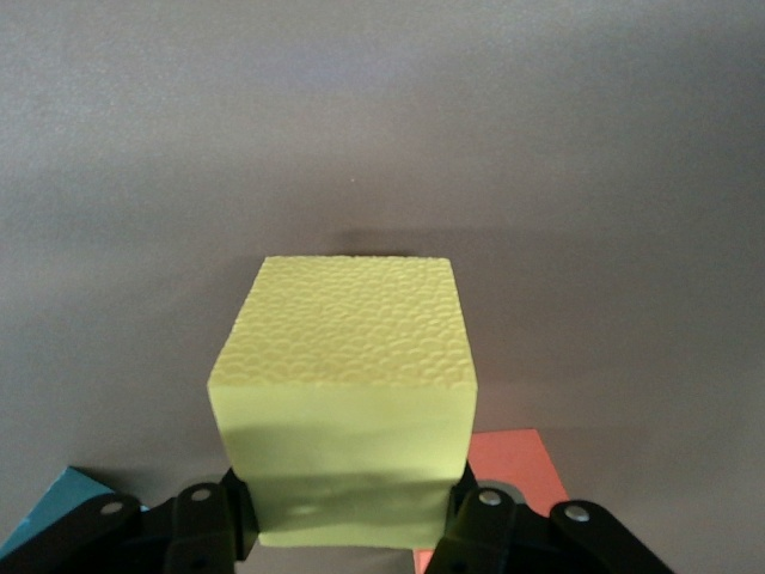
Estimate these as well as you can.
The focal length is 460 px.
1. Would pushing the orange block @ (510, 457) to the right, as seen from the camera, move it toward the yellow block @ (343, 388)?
No
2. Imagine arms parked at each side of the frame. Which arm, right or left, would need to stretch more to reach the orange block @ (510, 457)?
Left
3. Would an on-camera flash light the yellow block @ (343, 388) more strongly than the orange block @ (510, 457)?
Yes
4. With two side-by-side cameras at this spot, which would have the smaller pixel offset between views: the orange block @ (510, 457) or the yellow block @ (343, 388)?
The orange block
